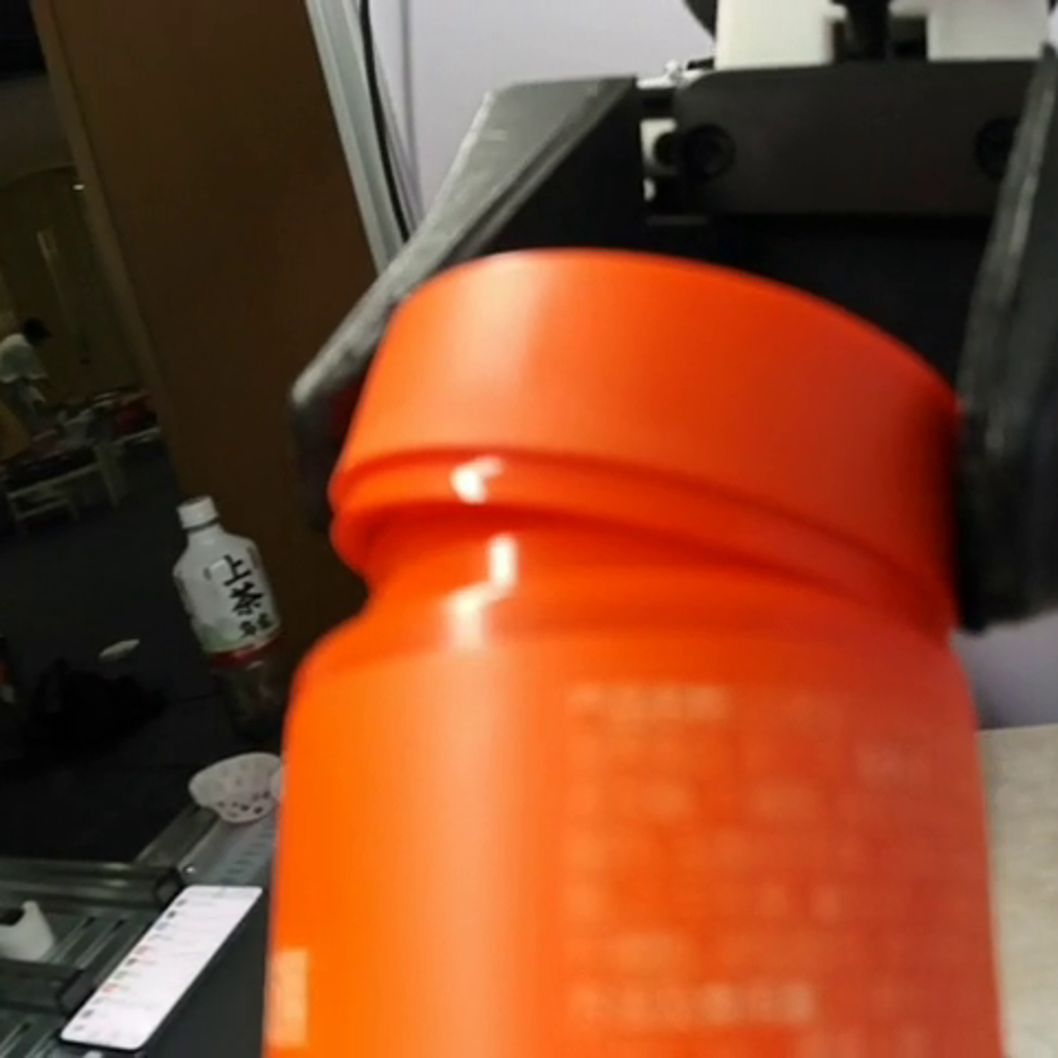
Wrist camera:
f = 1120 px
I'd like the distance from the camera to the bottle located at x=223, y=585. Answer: about 35.3 inches
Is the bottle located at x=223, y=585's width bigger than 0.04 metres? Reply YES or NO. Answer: YES
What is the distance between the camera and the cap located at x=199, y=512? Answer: about 35.4 inches
